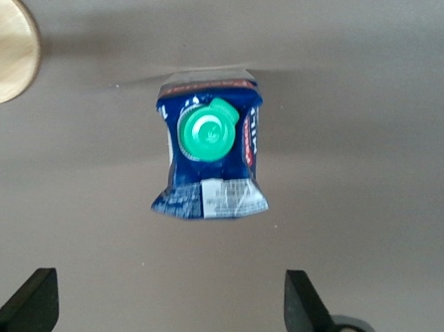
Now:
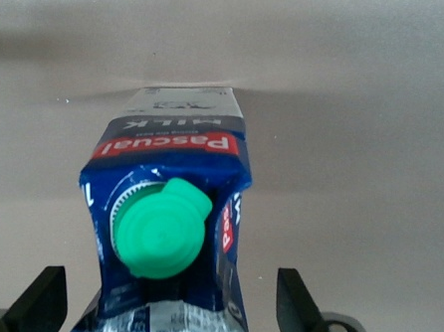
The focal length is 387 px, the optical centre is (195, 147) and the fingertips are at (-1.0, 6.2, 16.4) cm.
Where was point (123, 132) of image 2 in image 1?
[177, 85]
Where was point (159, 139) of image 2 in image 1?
[202, 84]
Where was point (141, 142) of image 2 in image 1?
[191, 86]
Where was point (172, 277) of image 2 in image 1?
[217, 160]
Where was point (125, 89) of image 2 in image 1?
[162, 74]
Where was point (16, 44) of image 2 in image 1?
[77, 43]
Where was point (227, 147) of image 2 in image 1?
[246, 85]
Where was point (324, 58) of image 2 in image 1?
[318, 42]
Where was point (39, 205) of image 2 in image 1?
[96, 171]
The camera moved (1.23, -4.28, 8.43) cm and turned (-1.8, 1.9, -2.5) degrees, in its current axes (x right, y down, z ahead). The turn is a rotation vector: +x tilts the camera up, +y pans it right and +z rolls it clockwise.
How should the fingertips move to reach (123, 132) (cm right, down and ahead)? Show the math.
Same point in image 1: (177, 85)
Lens distortion: small
Corrected for the turn = (177, 85) rotated by (1.8, -1.9, 2.5) degrees = (167, 71)
Shift in y = 71 - 132 = -61 px
Pixels from centre = 71 - 147 = -76 px
Depth = (focal length × move down - pixels from centre × move ahead) / shift = (387 × (-4.28) - (-76) × 8.43) / (-61) = (-1656.36 - (-640.68)) / (-61) = -1015.68 / (-61) = 16.7 cm
Right of the camera = (x - centre x) × depth / focal length = (123 - 195) × 16.7 / 387 = -3.1 cm
Down from the camera = (y - centre y) × depth / focal length = (132 - 147) × 16.7 / 387 = -0.6 cm
Offset = (right, down, depth) - fingertips = (-3.1, -0.6, 16.7) - (-1.0, 6.2, 16.4) = (-2.1, -6.8, 0.3) cm
Would closing now pinch that exact spot? no
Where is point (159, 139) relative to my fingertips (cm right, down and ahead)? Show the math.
Same point in image 1: (202, 84)
Lens distortion: small
Corrected for the turn = (202, 84) rotated by (1.8, -1.9, 2.5) degrees = (192, 72)
Shift in y = 72 - 139 = -67 px
Pixels from centre = 72 - 147 = -75 px
Depth = (focal length × move down - pixels from centre × move ahead) / shift = (387 × (-4.28) - (-75) × 8.43) / (-67) = (-1656.36 - (-632.25)) / (-67) = -1024.11 / (-67) = 15.3 cm
Right of the camera = (x - centre x) × depth / focal length = (159 - 195) × 15.3 / 387 = -1.4 cm
Down from the camera = (y - centre y) × depth / focal length = (139 - 147) × 15.3 / 387 = -0.3 cm
Offset = (right, down, depth) - fingertips = (-1.4, -0.3, 15.3) - (-1.0, 6.2, 16.4) = (-0.4, -6.5, -1.1) cm
Would closing now pinch that exact spot? no
